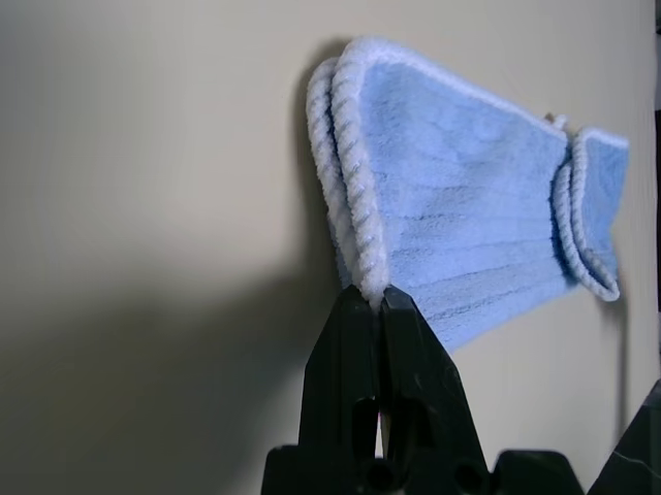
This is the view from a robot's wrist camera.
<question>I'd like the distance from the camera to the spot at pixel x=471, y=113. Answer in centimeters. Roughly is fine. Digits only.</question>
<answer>17</answer>
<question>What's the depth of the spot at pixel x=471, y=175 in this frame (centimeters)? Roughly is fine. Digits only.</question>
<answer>18</answer>
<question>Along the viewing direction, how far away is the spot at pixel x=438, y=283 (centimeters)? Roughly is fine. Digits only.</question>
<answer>16</answer>
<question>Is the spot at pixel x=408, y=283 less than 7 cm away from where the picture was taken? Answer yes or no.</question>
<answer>no</answer>
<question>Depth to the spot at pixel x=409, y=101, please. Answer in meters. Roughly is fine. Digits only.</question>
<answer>0.15</answer>
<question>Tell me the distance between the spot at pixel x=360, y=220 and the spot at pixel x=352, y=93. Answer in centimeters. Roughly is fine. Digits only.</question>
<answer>4</answer>
